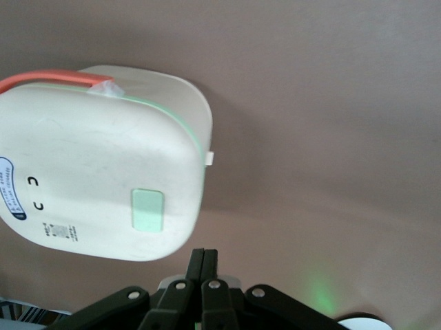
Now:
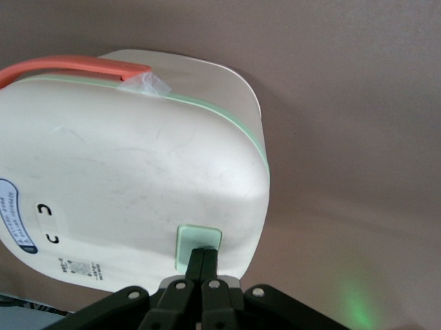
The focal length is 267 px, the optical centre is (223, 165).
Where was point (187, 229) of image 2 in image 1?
[138, 192]
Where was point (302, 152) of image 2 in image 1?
[252, 147]
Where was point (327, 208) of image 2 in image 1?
[279, 196]
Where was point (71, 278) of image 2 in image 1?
[52, 242]
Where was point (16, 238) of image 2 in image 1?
[10, 206]
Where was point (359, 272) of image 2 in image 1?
[315, 255]
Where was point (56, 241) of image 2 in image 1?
[41, 208]
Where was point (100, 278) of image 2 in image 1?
[76, 240]
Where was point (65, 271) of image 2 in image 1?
[48, 234]
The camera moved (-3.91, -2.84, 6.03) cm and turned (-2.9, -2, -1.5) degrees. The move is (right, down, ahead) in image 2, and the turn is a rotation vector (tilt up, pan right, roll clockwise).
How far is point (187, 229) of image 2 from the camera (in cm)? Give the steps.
Same point in image 1: (138, 192)
Lens distortion: small
With the camera's turn undone = (138, 192) rotated by (2.9, 2, 1.5) degrees = (148, 176)
Disparity in y = 176 - 229 = -53 px
Pixels from centre = 176 - 165 = 11 px
Depth = (focal length · move down - pixels from centre · move ahead) / disparity = (267 · (-2.84) - 11 · 6.03) / (-53) = (-758.28 - 66.33) / (-53) = -824.61 / (-53) = 15.6 cm
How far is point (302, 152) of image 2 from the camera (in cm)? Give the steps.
Same point in image 1: (252, 147)
Lens distortion: small
With the camera's turn undone = (252, 147) rotated by (2.9, 2, 1.5) degrees = (262, 134)
Disparity in x = 262 - 302 = -40 px
Pixels from centre = 262 - 223 = 39 px
Depth = (focal length · move right - pixels from centre · move ahead) / disparity = (267 · (-3.91) - 39 · 6.03) / (-40) = (-1043.97 - 235.17) / (-40) = -1279.14 / (-40) = 32.0 cm
